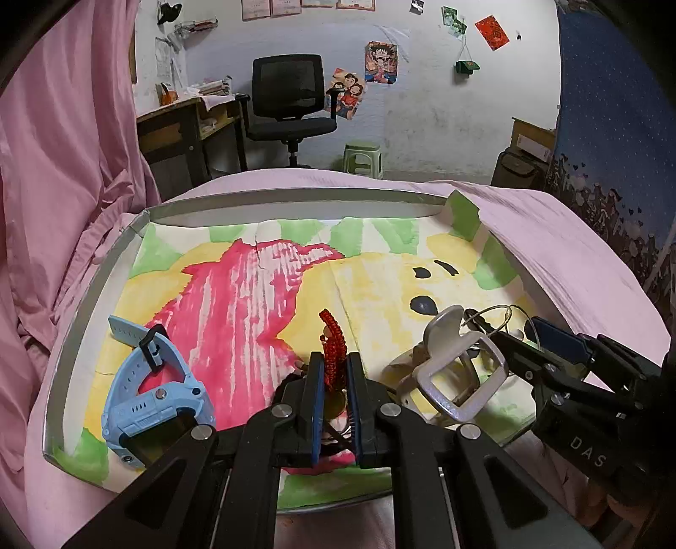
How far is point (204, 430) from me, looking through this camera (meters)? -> 0.06 meters
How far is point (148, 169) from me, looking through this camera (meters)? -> 0.62 meters
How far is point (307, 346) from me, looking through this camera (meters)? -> 0.15 meters
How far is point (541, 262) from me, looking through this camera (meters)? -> 0.25 meters
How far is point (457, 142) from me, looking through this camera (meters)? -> 1.84 meters
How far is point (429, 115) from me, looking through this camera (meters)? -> 1.66 meters
